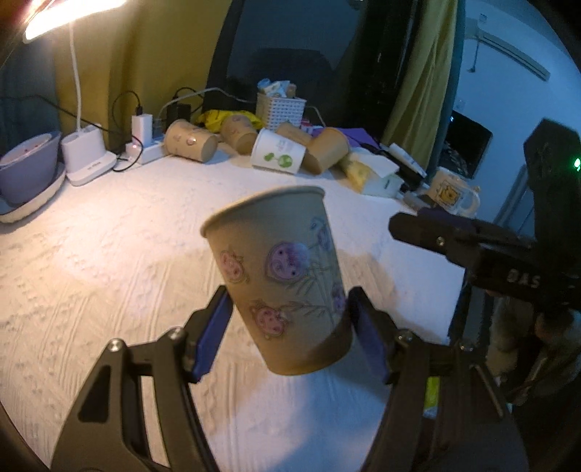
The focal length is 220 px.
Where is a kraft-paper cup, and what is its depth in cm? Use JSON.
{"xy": [271, 243], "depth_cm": 9.1}
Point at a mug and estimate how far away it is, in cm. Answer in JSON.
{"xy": [449, 190], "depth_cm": 39.5}
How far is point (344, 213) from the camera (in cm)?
32.2
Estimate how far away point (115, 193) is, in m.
0.244
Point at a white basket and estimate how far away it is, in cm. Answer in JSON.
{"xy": [275, 110], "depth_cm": 45.8}
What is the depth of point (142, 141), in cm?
31.5
